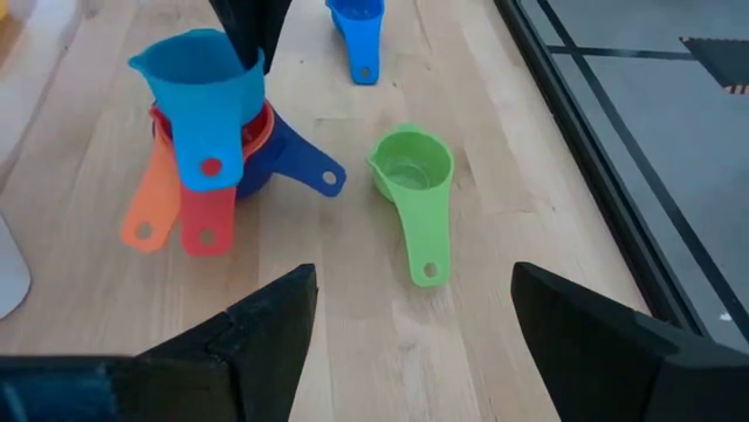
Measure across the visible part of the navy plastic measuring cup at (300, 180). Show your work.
Physical span ≈ 5.9 cm
Edge pixels: (253, 153), (328, 196)
Apparent span = √((328 − 253)² + (196 − 153)²) = 86 px
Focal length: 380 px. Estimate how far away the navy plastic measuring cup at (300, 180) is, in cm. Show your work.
Distance from the camera = focal length × physical span / apparent span = 380 × 5.9 / 86 = 26.1 cm
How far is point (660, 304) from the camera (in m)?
0.29
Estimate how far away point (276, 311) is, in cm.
7.5
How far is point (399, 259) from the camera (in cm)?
29.3
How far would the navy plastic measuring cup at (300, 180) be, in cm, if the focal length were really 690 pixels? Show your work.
Distance from the camera = focal length × physical span / apparent span = 690 × 5.9 / 86 = 47.3 cm
